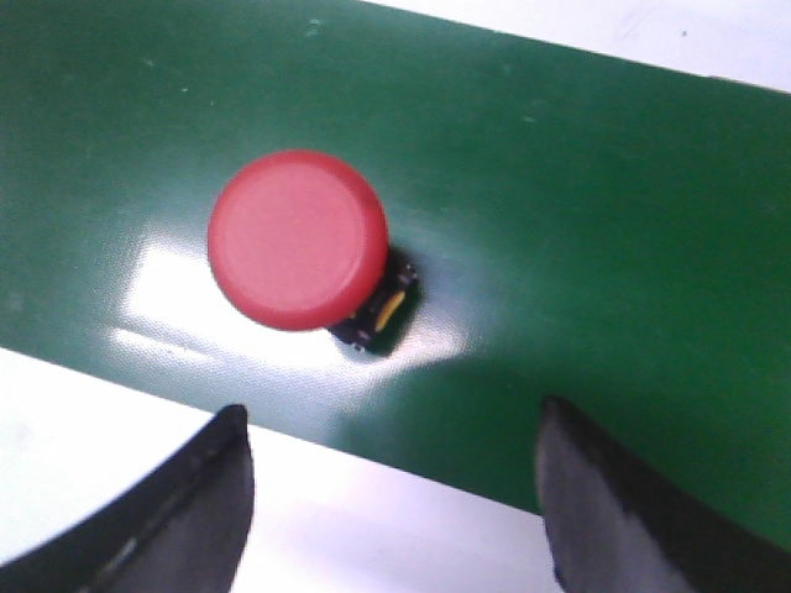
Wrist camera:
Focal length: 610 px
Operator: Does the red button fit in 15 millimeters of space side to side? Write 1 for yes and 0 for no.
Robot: 0
